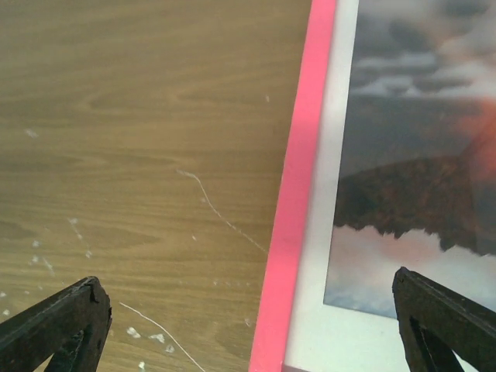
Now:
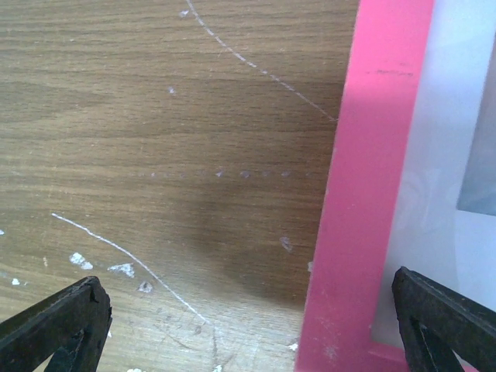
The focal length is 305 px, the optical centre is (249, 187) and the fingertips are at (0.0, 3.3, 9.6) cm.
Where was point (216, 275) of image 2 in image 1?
[210, 341]
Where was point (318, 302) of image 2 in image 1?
[258, 350]
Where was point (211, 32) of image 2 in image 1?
[215, 210]
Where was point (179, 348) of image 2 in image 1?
out of view
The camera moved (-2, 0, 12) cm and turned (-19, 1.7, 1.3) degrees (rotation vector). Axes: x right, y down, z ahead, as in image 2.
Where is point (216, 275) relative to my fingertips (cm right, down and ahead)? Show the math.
Same point in image 1: (210, 341)
Lens distortion: small
With the camera's turn undone = (210, 341) rotated by (19, -1.7, -1.3) degrees = (207, 230)
Shift in y = 230 - 275 = -45 px
Pixels from centre = 230 - 187 = 43 px
Depth = (focal length · move down - pixels from centre · move ahead) / shift = (305 · 0 - 43 · 12) / (-45) = (0 - 516) / (-45) = -516 / (-45) = 11.5 cm
Right of the camera = (x - centre x) · depth / focal length = (216 - 249) · 11.5 / 305 = -1.2 cm
Down from the camera = (y - centre y) · depth / focal length = (275 - 187) · 11.5 / 305 = 3.3 cm
From the fingertips = (right, down, depth) - fingertips = (-1.2, 3.3, 11.5) - (0.0, 3.3, 9.6) = (-1.2, 0.0, 1.9) cm
Would the fingertips close on that exact spot? no
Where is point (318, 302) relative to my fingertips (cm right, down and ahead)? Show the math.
Same point in image 1: (258, 350)
Lens distortion: small
With the camera's turn undone = (258, 350) rotated by (19, -1.7, -1.3) degrees = (251, 236)
Shift in x = 251 - 318 = -67 px
Pixels from centre = 251 - 249 = 2 px
Depth = (focal length · move right - pixels from centre · move ahead) / shift = (305 · (-2) - 2 · 12) / (-67) = (-610 - 24) / (-67) = -634 / (-67) = 9.5 cm
Right of the camera = (x - centre x) · depth / focal length = (318 - 249) · 9.5 / 305 = 2.1 cm
Down from the camera = (y - centre y) · depth / focal length = (302 - 187) · 9.5 / 305 = 3.6 cm
From the fingertips = (right, down, depth) - fingertips = (2.1, 3.6, 9.5) - (0.0, 3.3, 9.6) = (2.1, 0.3, -0.1) cm
Would the fingertips close on that exact spot? maybe
